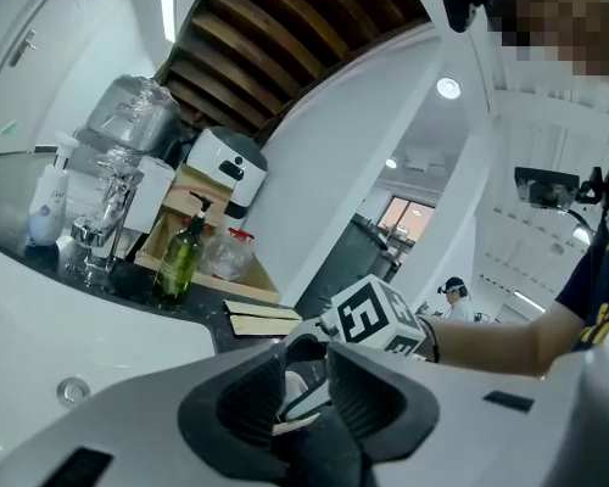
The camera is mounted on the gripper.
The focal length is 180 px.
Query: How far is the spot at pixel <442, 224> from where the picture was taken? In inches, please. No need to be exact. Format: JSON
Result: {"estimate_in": 45}
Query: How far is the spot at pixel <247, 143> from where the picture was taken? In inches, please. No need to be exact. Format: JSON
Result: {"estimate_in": 43}
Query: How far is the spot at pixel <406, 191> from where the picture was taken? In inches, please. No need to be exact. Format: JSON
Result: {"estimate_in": 203}
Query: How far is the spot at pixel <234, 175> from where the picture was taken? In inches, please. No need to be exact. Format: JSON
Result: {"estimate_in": 43}
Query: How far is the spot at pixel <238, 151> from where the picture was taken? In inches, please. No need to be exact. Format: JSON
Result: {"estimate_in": 42}
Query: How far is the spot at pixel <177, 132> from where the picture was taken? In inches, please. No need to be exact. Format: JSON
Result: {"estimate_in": 46}
